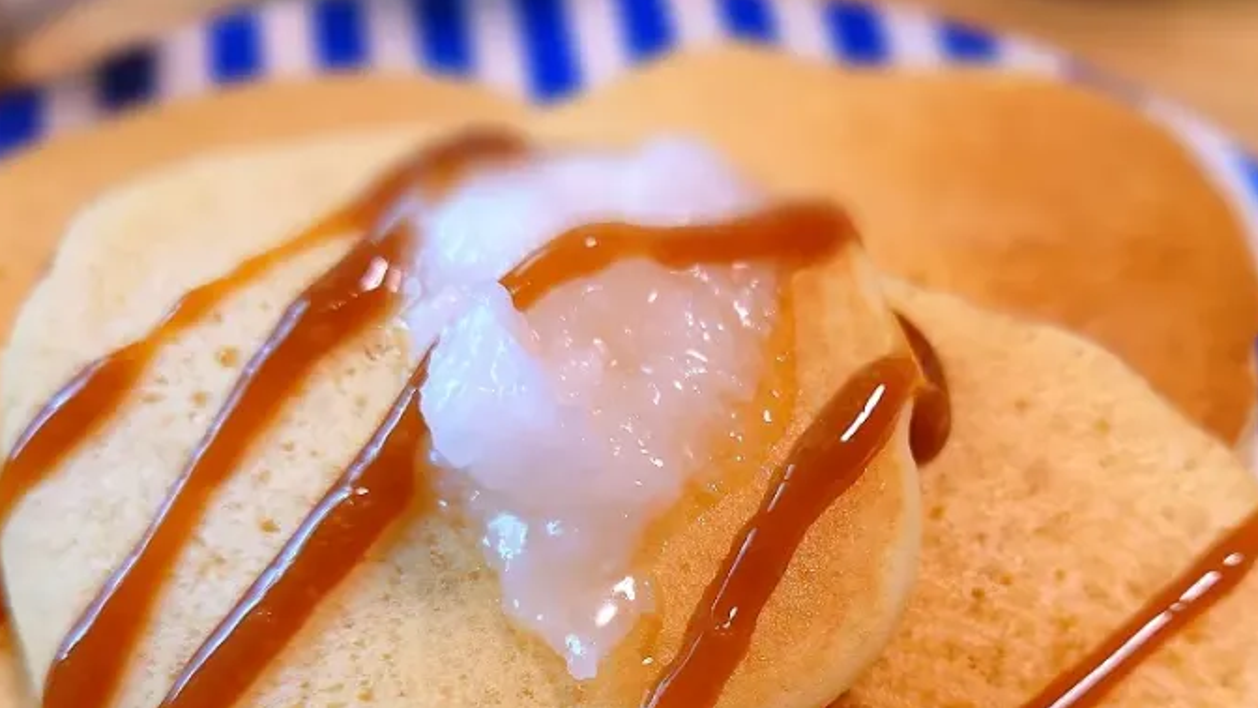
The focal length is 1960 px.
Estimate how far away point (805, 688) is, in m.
0.179
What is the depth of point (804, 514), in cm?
18.4
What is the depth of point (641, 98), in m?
0.259
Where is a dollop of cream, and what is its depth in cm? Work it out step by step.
Location: (586, 379)
Edges: (571, 671), (605, 154)
Size in pixels = √((605 − 571)² + (671 − 154)²) = 518 px
Physical size ≈ 4.8 cm
Depth = focal length × physical size / size in pixels = 1960 × 4.8 / 518 = 18.2 cm
